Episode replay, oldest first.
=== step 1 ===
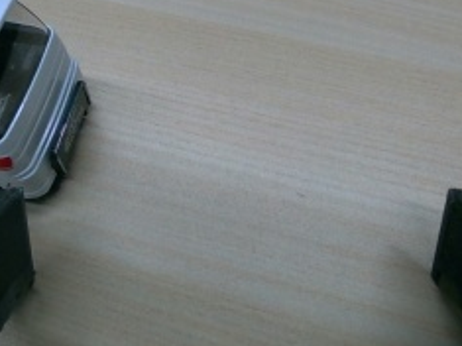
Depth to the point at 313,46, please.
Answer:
Maybe 134 mm.
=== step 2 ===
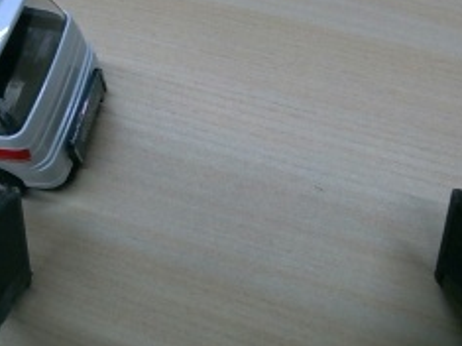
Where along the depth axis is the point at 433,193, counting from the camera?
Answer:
Its depth is about 110 mm.
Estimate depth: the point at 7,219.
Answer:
Maybe 70 mm.
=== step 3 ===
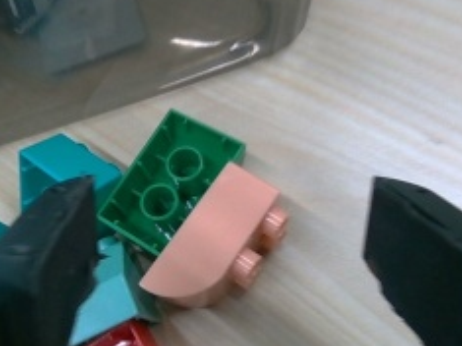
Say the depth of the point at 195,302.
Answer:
Its depth is about 130 mm.
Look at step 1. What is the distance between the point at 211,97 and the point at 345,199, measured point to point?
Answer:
Close to 46 mm.
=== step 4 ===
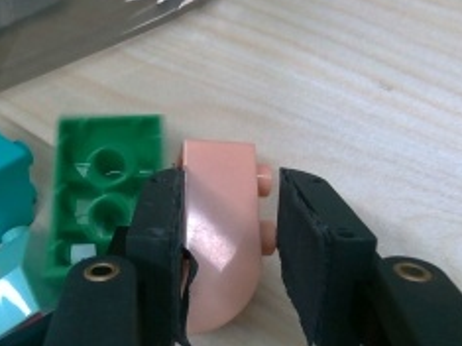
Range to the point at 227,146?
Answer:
Maybe 104 mm.
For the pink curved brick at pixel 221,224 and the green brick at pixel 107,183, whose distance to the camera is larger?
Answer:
The green brick is further away.
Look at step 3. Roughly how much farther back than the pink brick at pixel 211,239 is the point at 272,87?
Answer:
58 mm farther.
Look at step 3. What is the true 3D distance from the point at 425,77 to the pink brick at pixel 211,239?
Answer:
Close to 116 mm.
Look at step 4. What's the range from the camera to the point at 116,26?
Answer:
About 169 mm.
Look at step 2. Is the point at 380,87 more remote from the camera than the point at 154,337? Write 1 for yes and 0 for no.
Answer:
1
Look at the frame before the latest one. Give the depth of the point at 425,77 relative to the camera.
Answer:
The point at 425,77 sits about 180 mm away.
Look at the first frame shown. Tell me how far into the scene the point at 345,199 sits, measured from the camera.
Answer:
Looks like 110 mm.
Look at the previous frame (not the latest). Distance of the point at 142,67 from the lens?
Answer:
Somewhere near 162 mm.
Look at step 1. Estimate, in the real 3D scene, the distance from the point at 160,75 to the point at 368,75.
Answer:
My estimate is 61 mm.
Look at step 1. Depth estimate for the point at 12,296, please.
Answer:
That's 73 mm.
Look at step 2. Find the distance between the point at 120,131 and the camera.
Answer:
About 111 mm.
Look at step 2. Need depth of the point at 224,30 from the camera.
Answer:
It's 128 mm away.
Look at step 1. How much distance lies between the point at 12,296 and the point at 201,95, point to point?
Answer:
My estimate is 73 mm.
